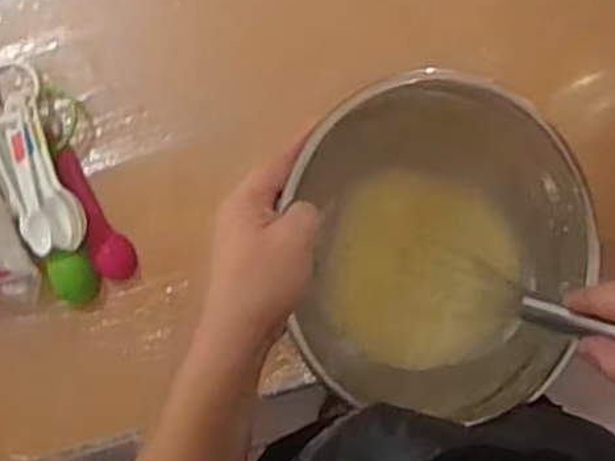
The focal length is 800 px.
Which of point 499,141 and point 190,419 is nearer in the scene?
point 190,419

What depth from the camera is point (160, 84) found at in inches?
27.69

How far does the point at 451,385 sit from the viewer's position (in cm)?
57.3

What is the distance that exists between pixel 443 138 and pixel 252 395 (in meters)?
0.256

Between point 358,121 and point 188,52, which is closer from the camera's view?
point 358,121

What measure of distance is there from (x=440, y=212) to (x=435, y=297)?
65 mm

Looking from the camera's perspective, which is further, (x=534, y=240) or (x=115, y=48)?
(x=115, y=48)

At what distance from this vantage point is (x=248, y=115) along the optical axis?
0.724 metres

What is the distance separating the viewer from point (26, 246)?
664 mm

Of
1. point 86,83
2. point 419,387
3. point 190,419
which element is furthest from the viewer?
point 86,83

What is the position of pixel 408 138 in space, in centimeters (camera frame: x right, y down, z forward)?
(7.7, -6.9, 61.4)

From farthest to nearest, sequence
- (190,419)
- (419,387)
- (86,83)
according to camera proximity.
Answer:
(86,83) > (419,387) > (190,419)

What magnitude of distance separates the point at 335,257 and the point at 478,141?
0.455ft

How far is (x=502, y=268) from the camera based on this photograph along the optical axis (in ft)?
1.971

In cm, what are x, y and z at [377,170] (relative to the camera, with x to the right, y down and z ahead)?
(5.4, -4.6, 62.4)

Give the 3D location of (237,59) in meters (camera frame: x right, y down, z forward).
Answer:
(-0.061, -0.150, 0.721)

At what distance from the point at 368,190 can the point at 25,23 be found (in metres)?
0.330

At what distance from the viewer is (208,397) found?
17.66 inches

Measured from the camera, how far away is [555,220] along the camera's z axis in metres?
0.582

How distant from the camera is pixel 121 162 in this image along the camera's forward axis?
2.259 feet

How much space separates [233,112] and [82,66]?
13.3 centimetres

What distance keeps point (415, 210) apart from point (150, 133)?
0.241 m

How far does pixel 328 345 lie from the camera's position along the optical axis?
0.611 m
